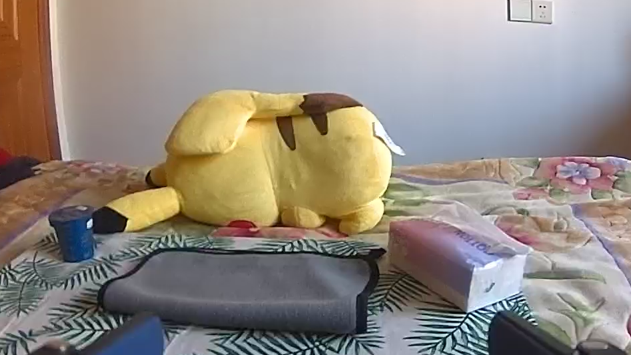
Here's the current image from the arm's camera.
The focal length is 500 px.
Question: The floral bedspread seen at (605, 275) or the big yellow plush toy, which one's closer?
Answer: The floral bedspread.

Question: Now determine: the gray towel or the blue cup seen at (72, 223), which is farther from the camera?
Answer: That would be the blue cup.

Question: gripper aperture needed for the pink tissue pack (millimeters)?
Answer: About 101 millimeters across.

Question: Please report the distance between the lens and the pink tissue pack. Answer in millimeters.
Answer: About 516 millimeters.

